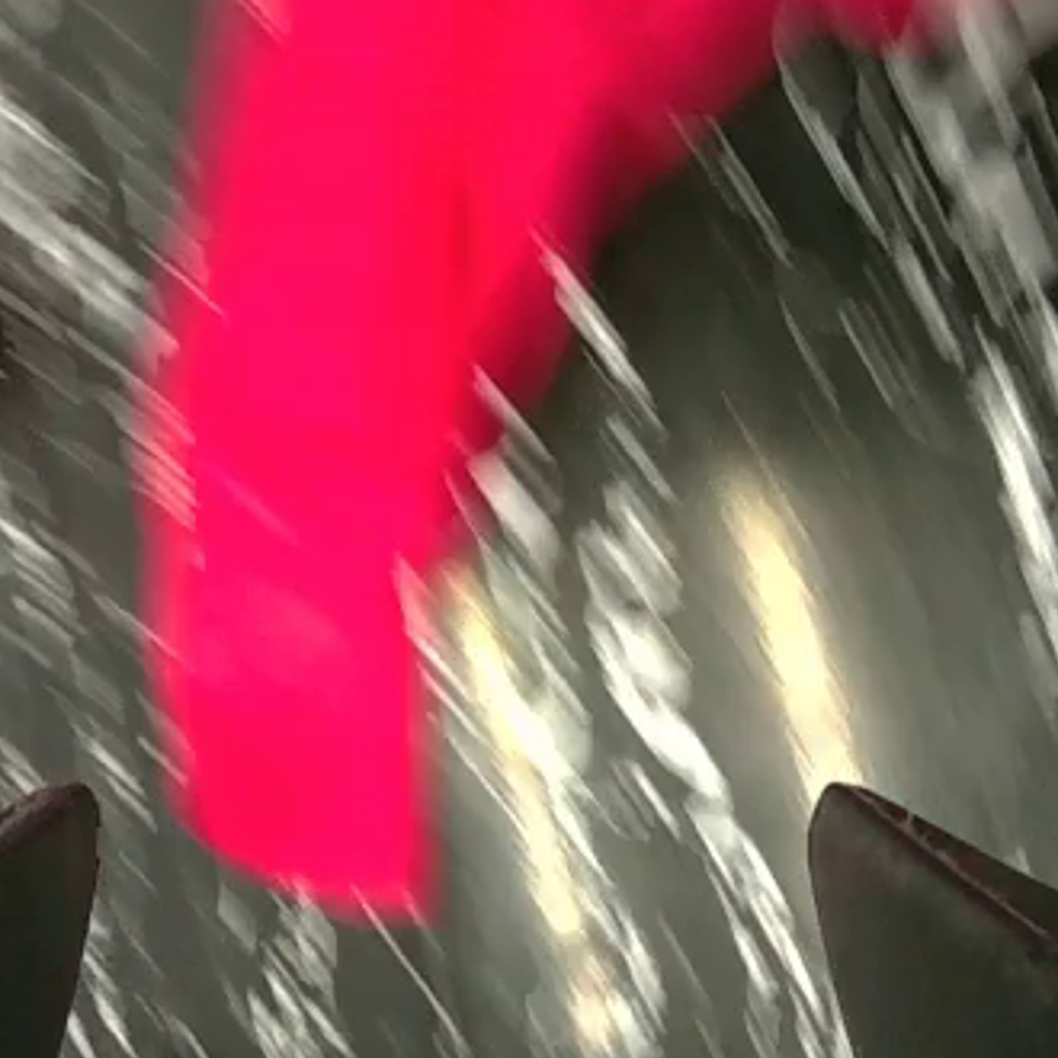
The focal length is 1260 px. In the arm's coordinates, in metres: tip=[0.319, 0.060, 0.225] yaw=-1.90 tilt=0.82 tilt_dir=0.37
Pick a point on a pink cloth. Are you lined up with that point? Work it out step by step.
Pink cloth: pixel (456, 81)
Where the gripper would land if it went straight down: (932, 539)
Error right in the image ≈ -0.128 m
Error up in the image ≈ 0.115 m
Image right, in the arm's axes = (cos(yaw), sin(yaw)) = (cos(-1.90), sin(-1.90)) = (-0.323, -0.946)
Image up, in the arm's axes = (-sin(yaw), cos(yaw)) = (0.946, -0.323)
Move = error right × image right + error up × image up = -0.128 × (-0.323, -0.946) + 0.115 × (0.946, -0.323) = (0.150, 0.084) m
Target = tip + move = (0.319, 0.060) + (0.150, 0.084) = (0.469, 0.144) m
Distance to move = √(0.150² + 0.084²) = 0.172 m
Lined up (within 0.02 m)? 0.172 ≥ 0.02, so no
